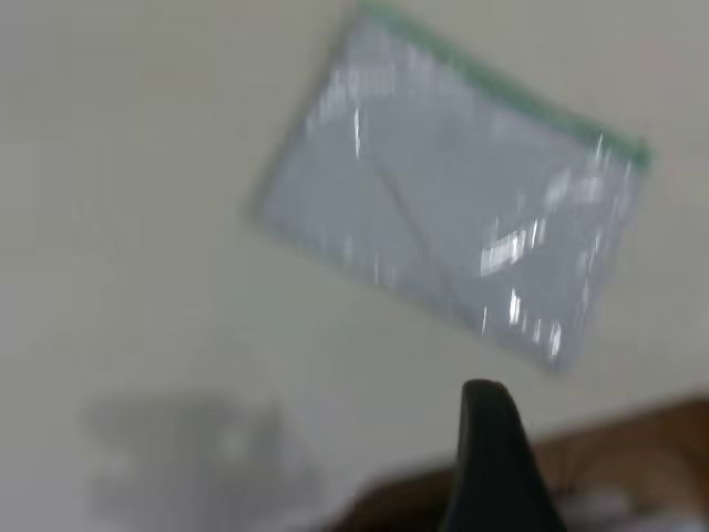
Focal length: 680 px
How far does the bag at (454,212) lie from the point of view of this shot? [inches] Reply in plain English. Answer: The range from the camera to the bag at (454,212) is 24.5 inches.
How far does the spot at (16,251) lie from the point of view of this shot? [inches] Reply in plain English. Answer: The range from the camera to the spot at (16,251) is 21.0 inches.
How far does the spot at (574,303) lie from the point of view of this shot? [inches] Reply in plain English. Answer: The range from the camera to the spot at (574,303) is 24.8 inches.
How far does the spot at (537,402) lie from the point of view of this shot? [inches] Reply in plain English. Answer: The range from the camera to the spot at (537,402) is 23.8 inches.
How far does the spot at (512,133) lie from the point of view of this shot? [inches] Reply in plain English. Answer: The range from the camera to the spot at (512,133) is 25.6 inches.
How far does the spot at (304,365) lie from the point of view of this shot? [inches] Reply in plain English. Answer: The range from the camera to the spot at (304,365) is 22.2 inches.
